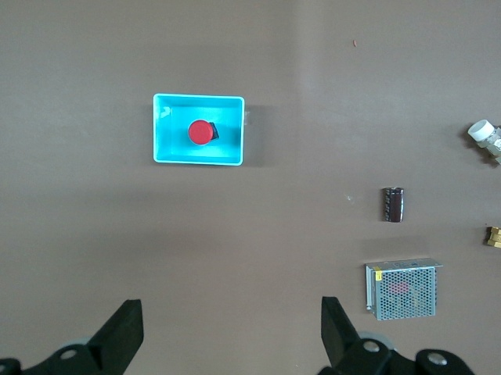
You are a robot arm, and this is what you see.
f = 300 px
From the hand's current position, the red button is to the left.
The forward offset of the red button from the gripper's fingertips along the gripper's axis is 12.7 inches.
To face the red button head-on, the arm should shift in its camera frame up.
